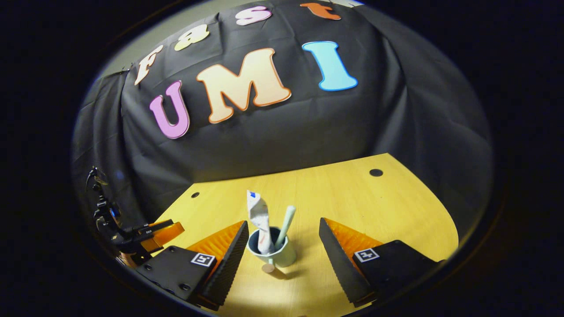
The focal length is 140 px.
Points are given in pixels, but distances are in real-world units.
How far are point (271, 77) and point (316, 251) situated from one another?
650 millimetres

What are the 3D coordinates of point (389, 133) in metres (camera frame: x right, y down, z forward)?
(0.509, -0.157, 0.507)

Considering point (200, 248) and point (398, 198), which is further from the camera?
point (398, 198)

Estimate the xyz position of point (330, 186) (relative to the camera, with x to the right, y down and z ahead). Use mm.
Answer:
(157, 86, 428)

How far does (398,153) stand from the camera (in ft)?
1.735

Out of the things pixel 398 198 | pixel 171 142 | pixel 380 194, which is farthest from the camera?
pixel 171 142

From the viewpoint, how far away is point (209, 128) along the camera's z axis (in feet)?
1.900

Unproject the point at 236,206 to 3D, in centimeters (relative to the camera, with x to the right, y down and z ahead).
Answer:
(-16.1, 17.8, 47.1)

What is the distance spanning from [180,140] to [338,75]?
2.703 ft

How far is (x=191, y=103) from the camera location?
0.516 metres

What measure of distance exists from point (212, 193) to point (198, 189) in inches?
6.35

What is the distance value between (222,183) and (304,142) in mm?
469

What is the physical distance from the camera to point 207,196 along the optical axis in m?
0.586

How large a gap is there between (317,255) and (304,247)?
0.126 feet

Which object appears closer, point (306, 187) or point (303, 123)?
point (306, 187)

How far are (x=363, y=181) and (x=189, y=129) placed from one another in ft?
2.551

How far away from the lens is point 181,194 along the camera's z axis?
723 millimetres

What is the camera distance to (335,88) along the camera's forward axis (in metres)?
0.464

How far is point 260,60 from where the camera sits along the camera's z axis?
1.428ft

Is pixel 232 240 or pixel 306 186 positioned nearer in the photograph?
pixel 232 240

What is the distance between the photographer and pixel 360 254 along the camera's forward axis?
0.063 metres

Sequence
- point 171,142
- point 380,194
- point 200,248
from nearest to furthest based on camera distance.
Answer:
point 200,248 < point 380,194 < point 171,142

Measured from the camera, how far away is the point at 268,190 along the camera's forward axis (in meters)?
0.513
